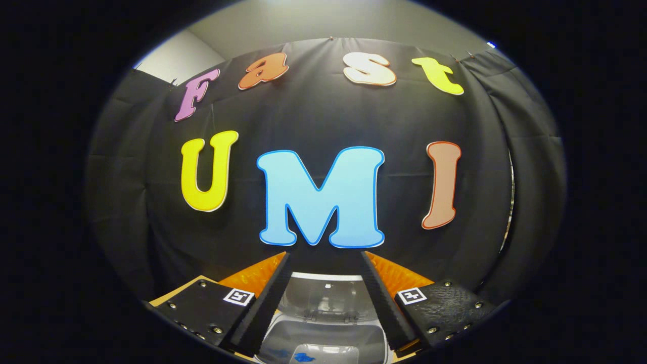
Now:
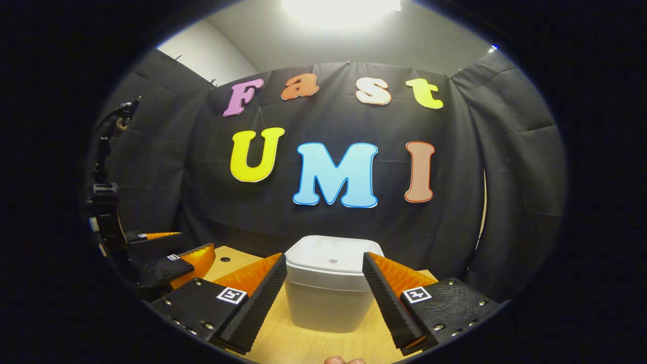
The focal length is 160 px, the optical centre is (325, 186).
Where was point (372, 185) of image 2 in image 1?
[377, 215]
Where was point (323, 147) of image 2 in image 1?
[296, 158]
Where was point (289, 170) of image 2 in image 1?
[251, 194]
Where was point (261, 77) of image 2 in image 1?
[218, 67]
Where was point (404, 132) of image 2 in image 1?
[421, 127]
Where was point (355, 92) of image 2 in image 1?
[342, 70]
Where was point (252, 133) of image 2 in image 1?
[201, 142]
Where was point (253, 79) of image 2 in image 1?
[210, 71]
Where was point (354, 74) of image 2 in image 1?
[339, 49]
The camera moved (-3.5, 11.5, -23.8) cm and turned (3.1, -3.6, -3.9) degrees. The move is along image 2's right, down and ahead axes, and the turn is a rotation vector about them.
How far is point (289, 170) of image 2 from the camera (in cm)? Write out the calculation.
Same point in image 1: (251, 194)
Lens distortion: too large to triangulate
Depth by eye: about 66.5 cm
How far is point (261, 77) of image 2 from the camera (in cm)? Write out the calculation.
Same point in image 1: (218, 67)
Lens distortion: too large to triangulate
Depth by eye: about 73.7 cm
